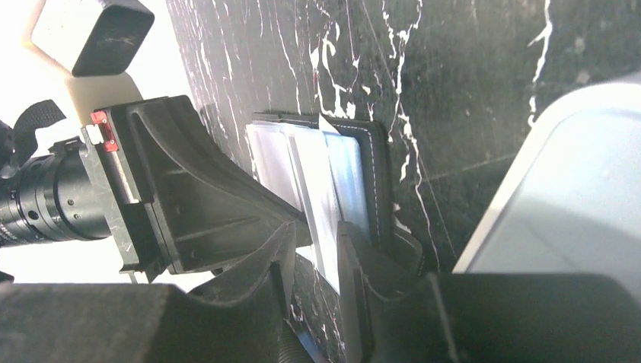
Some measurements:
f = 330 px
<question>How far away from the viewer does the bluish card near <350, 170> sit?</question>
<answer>137mm, roughly.</answer>
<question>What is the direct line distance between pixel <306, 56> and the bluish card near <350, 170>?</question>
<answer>About 61mm, straight-line.</answer>
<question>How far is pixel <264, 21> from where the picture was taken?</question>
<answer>192mm, roughly.</answer>
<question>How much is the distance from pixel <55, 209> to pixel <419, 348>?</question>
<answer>That's roughly 214mm.</answer>
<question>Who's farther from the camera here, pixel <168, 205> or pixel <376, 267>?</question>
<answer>Pixel <168, 205> is the farther one.</answer>
